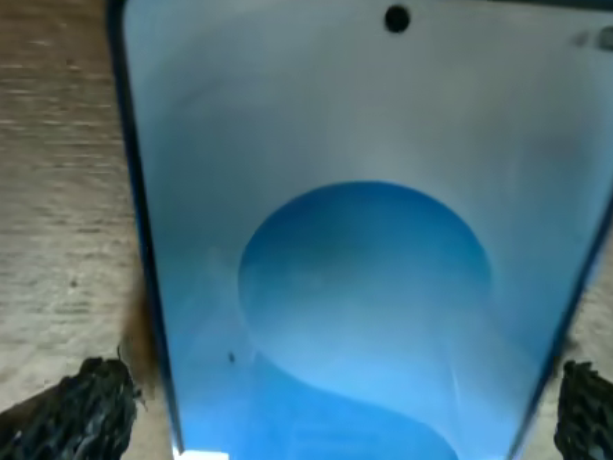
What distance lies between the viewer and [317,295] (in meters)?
0.083

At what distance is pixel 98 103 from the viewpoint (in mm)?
76

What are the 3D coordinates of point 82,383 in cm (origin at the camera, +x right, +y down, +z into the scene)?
(-4.0, 2.8, 8.5)

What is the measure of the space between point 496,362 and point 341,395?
0.033 meters

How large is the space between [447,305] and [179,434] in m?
0.070

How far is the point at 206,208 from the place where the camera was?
0.257 ft

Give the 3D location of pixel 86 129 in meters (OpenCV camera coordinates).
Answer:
(-0.036, -0.017, 0.078)

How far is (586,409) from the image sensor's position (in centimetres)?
8.2

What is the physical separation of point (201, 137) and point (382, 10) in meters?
0.033

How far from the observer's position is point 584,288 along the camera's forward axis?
0.082m

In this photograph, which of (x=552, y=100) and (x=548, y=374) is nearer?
(x=552, y=100)

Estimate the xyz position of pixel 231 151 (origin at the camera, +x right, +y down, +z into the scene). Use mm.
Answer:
(-12, -12, 73)

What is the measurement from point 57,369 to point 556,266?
0.107 metres

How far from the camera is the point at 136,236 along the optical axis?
3.41 inches

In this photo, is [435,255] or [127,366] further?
[127,366]

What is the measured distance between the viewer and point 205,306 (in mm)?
89

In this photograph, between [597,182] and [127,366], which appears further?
[127,366]

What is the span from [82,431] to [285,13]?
0.077m

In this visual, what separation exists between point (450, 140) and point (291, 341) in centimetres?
4.9

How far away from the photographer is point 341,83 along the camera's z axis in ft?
0.216

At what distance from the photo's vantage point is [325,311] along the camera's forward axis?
85mm
